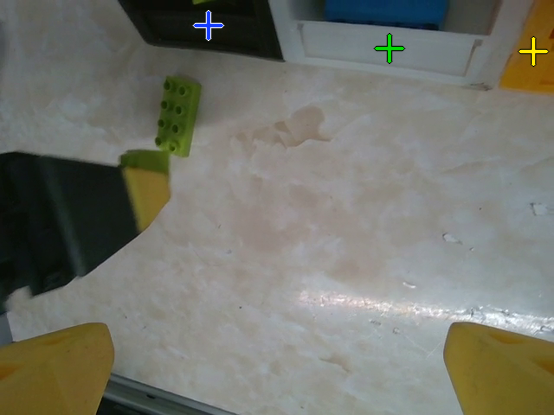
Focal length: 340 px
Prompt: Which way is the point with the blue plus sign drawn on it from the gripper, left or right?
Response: Left, judging by the image.

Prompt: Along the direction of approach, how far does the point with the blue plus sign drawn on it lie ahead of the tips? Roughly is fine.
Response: 19cm along the approach axis.

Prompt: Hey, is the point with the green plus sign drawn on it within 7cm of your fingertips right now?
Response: no

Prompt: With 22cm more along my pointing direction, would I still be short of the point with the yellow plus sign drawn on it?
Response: no

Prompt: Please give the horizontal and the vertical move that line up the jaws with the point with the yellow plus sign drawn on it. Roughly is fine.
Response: 11cm right and 7cm up, then it's aligned.

